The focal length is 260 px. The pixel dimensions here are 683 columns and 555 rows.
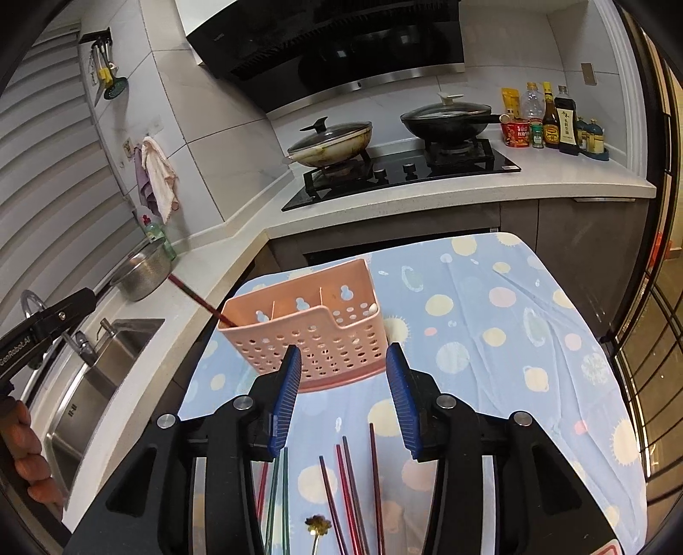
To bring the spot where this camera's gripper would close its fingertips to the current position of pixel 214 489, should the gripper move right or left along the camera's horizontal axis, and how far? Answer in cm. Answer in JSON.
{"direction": "left", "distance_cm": 3.1}

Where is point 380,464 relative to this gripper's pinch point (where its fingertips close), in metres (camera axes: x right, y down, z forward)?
(0.040, 0.160, 0.114)

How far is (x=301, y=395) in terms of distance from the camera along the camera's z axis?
13.73 inches

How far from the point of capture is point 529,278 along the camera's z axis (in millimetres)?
375

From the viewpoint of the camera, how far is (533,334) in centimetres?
29.7

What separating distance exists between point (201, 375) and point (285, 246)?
48.1 cm

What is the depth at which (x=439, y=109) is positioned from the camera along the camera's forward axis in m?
0.66

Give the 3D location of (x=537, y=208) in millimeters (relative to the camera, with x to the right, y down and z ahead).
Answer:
(516, -208, 540)

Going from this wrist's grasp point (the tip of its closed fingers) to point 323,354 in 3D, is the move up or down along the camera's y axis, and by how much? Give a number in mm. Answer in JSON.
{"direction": "down", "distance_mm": 44}

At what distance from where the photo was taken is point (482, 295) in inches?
15.17

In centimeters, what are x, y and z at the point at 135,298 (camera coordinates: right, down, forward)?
(-71.3, 4.1, 70.6)

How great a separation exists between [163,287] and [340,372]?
0.70m

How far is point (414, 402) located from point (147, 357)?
572 mm

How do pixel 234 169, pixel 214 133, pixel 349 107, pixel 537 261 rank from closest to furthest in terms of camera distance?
pixel 537 261
pixel 214 133
pixel 234 169
pixel 349 107

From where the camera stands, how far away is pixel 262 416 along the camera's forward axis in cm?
7.4

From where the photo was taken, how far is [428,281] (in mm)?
450

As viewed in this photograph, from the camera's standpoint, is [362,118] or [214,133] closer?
[214,133]

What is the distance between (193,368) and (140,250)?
0.74m

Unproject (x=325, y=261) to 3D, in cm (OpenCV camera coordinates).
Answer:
(-5.3, -7.8, 81.6)

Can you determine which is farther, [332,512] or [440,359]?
[440,359]

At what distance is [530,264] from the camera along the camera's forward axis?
39.7cm

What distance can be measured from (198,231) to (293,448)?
0.82 meters

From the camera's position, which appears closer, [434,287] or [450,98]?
[434,287]

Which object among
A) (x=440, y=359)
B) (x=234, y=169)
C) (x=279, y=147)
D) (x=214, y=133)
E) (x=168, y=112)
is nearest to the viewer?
(x=440, y=359)

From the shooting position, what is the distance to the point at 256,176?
0.97m

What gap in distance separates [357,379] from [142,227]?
1.08 meters

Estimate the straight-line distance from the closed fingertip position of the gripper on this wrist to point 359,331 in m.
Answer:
0.16
